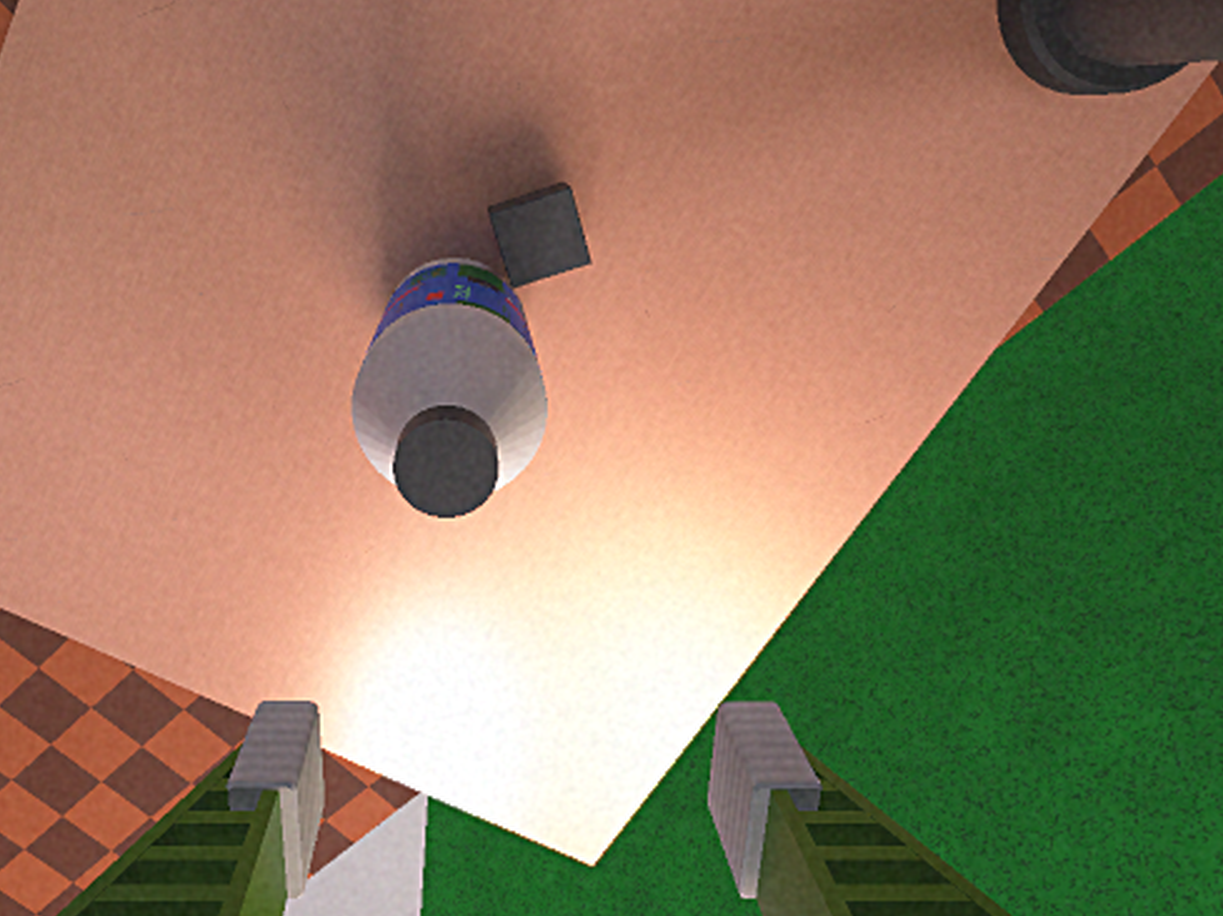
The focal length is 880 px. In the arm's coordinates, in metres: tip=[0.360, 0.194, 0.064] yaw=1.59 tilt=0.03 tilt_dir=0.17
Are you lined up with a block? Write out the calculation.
Block: pixel (538, 234)
Going straight down, the gripper lands at: (495, 467)
Gap right in the image ~ 0.022 m
Gap up in the image ~ 0.047 m
Image right, in the arm's axes = (cos(yaw), sin(yaw)) = (cos(1.59), sin(1.59)) = (-0.019, 1.000)
Image up, in the arm's axes = (-sin(yaw), cos(yaw)) = (-1.000, -0.019)
Move = gap right * image right + gap up * image up = 0.022 * (-0.019, 1.000) + 0.047 * (-1.000, -0.019) = (-0.047, 0.021) m
Goal = tip + move = (0.360, 0.194) + (-0.047, 0.021) = (0.313, 0.215) m
Length of the move = sqrt((-0.047)**2 + 0.021**2) = 0.051 m
Lined up (within 0.02 m)? 0.051 >= 0.02, so no
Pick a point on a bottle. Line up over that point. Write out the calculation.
Bottle: pixel (451, 386)
Going straight down, the gripper lands at: (495, 467)
Gap right in the image ~ -0.013 m
Gap up in the image ~ 0.016 m
Image right, in the arm's axes = (cos(yaw), sin(yaw)) = (cos(1.59), sin(1.59)) = (-0.019, 1.000)
Image up, in the arm's axes = (-sin(yaw), cos(yaw)) = (-1.000, -0.019)
Move = gap right * image right + gap up * image up = -0.013 * (-0.019, 1.000) + 0.016 * (-1.000, -0.019) = (-0.016, -0.013) m
Goal = tip + move = (0.360, 0.194) + (-0.016, -0.013) = (0.344, 0.181) m
Length of the move = sqrt((-0.016)**2 + (-0.013)**2) = 0.021 m
Lined up before the move (within 0.02 m)? 0.021 >= 0.02, so no
